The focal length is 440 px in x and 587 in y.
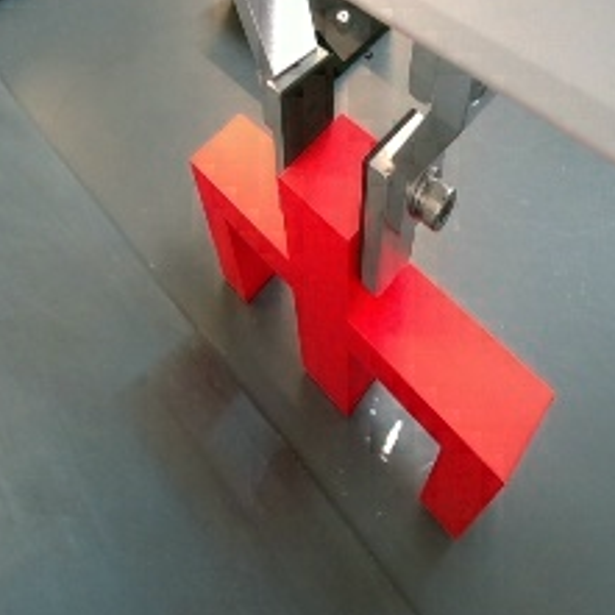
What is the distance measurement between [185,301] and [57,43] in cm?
22.7

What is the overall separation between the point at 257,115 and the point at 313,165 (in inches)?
6.75

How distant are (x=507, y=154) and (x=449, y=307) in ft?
0.515

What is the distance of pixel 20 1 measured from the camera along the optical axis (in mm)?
374

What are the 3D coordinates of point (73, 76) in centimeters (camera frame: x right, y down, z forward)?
(-17.5, -13.0, 33.0)

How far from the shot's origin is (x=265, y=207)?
188 millimetres

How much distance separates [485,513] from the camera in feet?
0.626

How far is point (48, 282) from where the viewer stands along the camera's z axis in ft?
0.630

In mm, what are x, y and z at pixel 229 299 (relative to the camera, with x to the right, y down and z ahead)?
(-43, -3, 244)

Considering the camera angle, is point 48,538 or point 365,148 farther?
point 365,148

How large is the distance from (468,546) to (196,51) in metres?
0.312

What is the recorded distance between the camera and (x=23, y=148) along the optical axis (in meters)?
0.265

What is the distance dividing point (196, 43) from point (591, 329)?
309mm

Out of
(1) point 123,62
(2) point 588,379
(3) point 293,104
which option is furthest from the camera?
(1) point 123,62

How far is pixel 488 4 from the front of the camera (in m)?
0.065

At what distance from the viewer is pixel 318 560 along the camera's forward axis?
6.36 inches

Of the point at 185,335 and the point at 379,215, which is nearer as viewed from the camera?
the point at 379,215

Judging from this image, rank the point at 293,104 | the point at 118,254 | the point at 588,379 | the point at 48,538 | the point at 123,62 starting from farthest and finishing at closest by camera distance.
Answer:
the point at 123,62
the point at 118,254
the point at 588,379
the point at 293,104
the point at 48,538

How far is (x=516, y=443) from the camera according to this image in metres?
0.139

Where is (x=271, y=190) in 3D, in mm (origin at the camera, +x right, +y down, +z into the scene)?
(-16, -38, 192)

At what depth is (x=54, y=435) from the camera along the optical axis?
141mm

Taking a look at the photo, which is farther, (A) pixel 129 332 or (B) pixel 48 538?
(A) pixel 129 332

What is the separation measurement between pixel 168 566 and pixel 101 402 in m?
0.056
